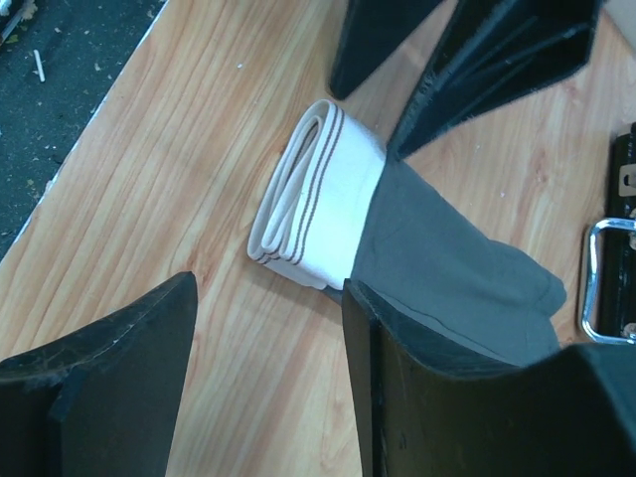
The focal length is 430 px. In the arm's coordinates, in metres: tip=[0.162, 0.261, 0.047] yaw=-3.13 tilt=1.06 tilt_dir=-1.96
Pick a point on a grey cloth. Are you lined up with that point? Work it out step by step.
Grey cloth: at (460, 280)
Spot straight below the gripper: (221, 283)
Offset right in the picture ≈ 0.140 m
Offset up in the picture ≈ -0.003 m
Picture right, in the arm's axes = (cos(yaw), sin(yaw)) = (cos(-3.13), sin(-3.13)) = (-1.000, -0.012)
Picture up, in the arm's axes = (-sin(yaw), cos(yaw)) = (0.012, -1.000)
Move = offset right × picture right + offset up × picture up = 0.140 × (-1.000, -0.012) + (-0.003) × (0.012, -1.000) = (-0.140, 0.001) m
Goal = tip + move = (0.162, 0.261) + (-0.140, 0.001) = (0.022, 0.262) m
Length of the move = √((-0.140)² + 0.001²) = 0.140 m
Lined up (within 0.02 m)? 0.140 ≥ 0.02, so no
